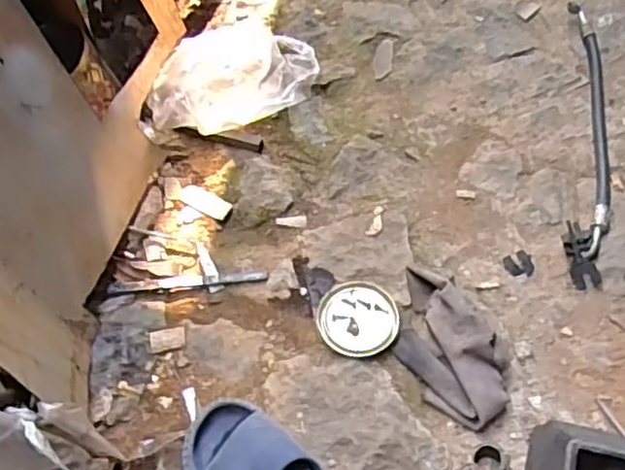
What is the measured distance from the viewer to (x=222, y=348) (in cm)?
87.4

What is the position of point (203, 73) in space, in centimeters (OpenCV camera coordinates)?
(-16.6, -24.6, 101.3)

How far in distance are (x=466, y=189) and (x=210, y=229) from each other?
38.3 centimetres

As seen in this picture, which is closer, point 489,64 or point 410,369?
point 410,369

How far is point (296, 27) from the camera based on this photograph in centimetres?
115.9

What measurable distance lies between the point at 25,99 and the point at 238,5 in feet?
1.772

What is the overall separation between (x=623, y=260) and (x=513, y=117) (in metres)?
0.285

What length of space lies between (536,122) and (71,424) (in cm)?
79.3

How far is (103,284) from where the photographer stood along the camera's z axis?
0.911 meters

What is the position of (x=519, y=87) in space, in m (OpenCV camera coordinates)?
(0.337, -0.239, 1.081)

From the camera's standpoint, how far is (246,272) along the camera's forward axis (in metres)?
0.929

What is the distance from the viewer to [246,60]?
1.049 m

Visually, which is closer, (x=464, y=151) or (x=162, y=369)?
(x=162, y=369)

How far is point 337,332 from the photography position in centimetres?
86.3

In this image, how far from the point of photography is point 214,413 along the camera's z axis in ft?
2.617

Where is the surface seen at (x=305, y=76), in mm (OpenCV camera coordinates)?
(-12, -260, 1089)

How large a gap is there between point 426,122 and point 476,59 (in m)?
0.162

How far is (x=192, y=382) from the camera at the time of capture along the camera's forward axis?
854mm

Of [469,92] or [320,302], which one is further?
[469,92]

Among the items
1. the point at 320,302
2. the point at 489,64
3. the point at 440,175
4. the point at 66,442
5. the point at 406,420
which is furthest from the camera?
the point at 489,64

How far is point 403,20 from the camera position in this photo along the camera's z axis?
3.833 ft

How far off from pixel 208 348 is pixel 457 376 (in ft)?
1.054

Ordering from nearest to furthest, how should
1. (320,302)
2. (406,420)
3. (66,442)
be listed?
(66,442)
(406,420)
(320,302)
